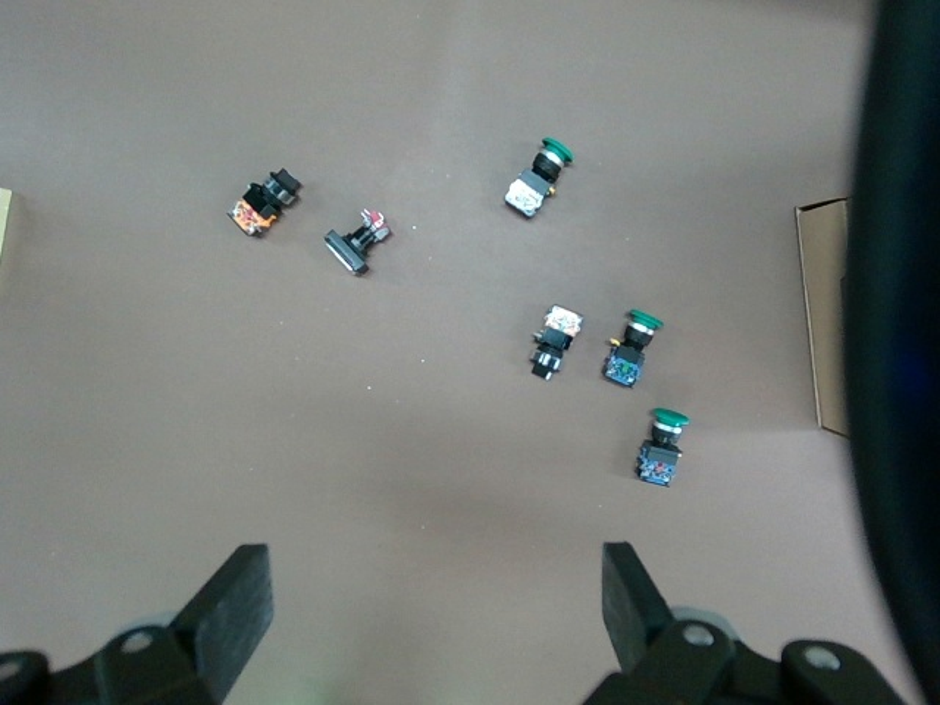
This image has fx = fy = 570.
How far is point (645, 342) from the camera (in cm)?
60.5
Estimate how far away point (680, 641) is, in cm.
10.5
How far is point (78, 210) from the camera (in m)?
0.629
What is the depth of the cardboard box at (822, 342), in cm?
61.6
